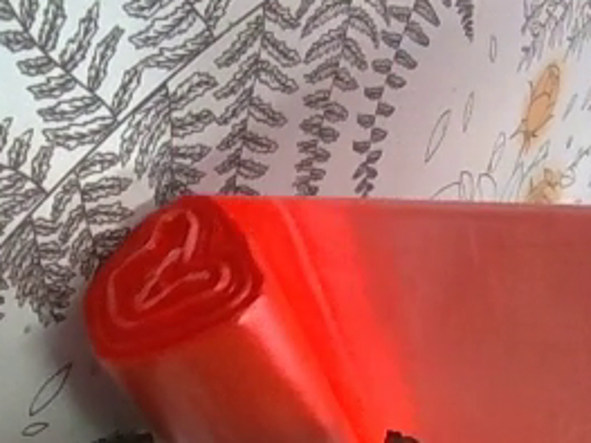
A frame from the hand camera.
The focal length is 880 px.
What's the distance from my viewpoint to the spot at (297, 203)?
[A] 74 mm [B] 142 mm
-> [B] 142 mm
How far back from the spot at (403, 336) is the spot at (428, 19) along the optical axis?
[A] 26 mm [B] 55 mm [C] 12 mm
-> [A] 26 mm
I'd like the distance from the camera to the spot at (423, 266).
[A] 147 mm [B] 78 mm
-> [A] 147 mm
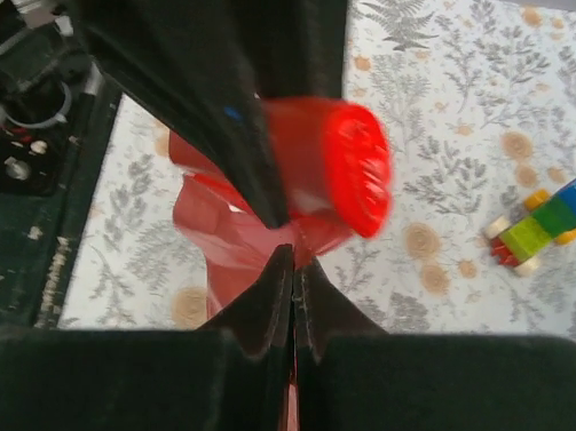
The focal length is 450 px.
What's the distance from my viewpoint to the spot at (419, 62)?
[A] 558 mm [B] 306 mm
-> [A] 558 mm
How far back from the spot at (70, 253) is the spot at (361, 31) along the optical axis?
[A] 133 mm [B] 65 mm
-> [A] 133 mm
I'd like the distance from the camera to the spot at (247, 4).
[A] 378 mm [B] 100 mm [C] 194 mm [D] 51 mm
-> [B] 100 mm
